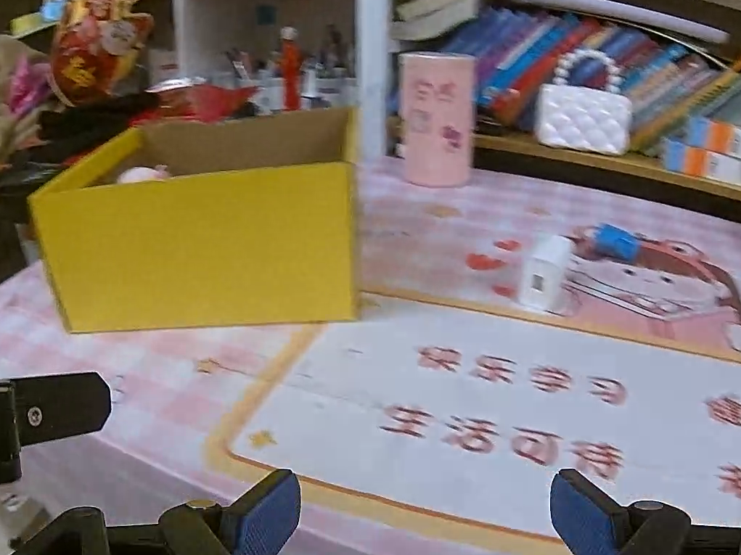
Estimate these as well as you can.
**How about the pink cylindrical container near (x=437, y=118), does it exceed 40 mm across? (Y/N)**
Y

